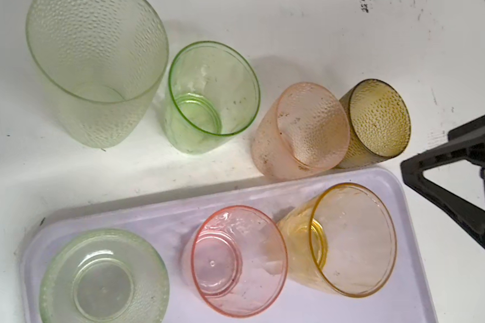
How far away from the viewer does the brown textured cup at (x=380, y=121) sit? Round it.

34 cm

